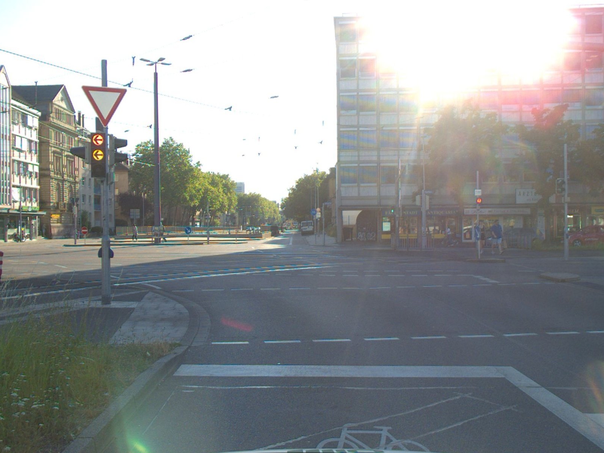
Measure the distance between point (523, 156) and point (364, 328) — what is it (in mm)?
42521

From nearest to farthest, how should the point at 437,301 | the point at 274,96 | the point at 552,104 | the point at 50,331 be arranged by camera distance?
the point at 50,331, the point at 437,301, the point at 274,96, the point at 552,104

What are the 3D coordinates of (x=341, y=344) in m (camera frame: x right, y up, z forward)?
(0.51, -1.45, 7.88)

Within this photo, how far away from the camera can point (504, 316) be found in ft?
33.8

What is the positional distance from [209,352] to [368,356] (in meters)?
1.96

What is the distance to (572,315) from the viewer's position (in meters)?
10.5

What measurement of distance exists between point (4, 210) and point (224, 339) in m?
70.1

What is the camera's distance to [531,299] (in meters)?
12.7

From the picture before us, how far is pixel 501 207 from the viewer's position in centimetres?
5275

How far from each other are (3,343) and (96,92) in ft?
23.4

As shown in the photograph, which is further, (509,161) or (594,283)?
(509,161)

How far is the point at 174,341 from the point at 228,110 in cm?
1399

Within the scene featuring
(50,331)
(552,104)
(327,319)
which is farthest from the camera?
(552,104)

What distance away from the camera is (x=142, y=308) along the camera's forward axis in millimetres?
11115

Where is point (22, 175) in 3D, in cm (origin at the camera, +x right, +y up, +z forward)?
(-3503, 607, 7651)

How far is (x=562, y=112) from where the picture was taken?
1918 inches

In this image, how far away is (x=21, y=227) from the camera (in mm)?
72965

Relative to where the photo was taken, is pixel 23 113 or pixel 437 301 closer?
pixel 437 301

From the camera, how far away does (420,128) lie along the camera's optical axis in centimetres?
5475

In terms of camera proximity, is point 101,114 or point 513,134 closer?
point 101,114

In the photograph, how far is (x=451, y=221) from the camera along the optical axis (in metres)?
56.4

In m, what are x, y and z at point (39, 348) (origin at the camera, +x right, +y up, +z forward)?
(-2.17, -0.97, 5.05)

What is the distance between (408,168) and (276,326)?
122ft
